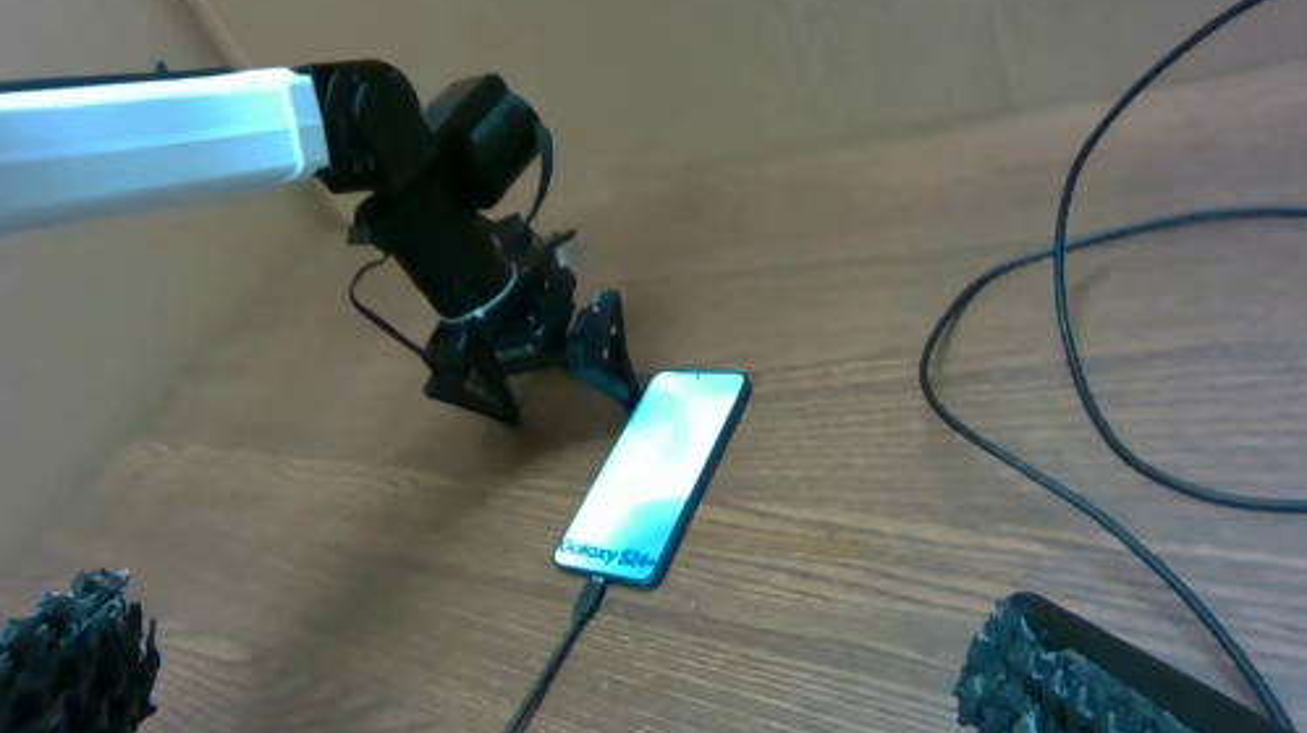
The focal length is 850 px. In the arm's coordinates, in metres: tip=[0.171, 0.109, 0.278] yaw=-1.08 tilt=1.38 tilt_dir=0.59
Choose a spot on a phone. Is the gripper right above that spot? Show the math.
Phone: pixel (619, 545)
Spot straight below the gripper: below the picture
Gap right in the picture ~ -0.120 m
Gap up in the picture ~ 0.260 m
Picture right, in the arm's axes = (cos(yaw), sin(yaw)) = (cos(-1.08), sin(-1.08)) = (0.471, -0.882)
Picture up, in the arm's axes = (-sin(yaw), cos(yaw)) = (0.882, 0.471)
Move = gap right * picture right + gap up * picture up = -0.120 * (0.471, -0.882) + 0.260 * (0.882, 0.471) = (0.173, 0.228) m
Target = tip + move = (0.171, 0.109) + (0.173, 0.228) = (0.344, 0.337) m
Distance to move = sqrt(0.173**2 + 0.228**2) = 0.286 m
Lined up (within 0.02 m)? 0.286 >= 0.02, so no
